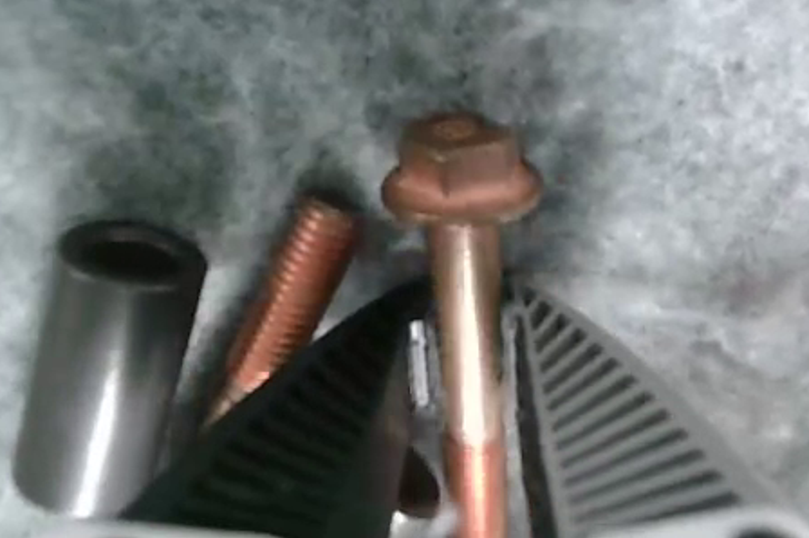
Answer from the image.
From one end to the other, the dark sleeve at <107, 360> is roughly 3.8 cm.
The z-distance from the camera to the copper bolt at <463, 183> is 9.9 cm.
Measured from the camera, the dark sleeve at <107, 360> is 10.0 cm away.
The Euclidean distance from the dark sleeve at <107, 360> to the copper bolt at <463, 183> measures 4.9 cm.
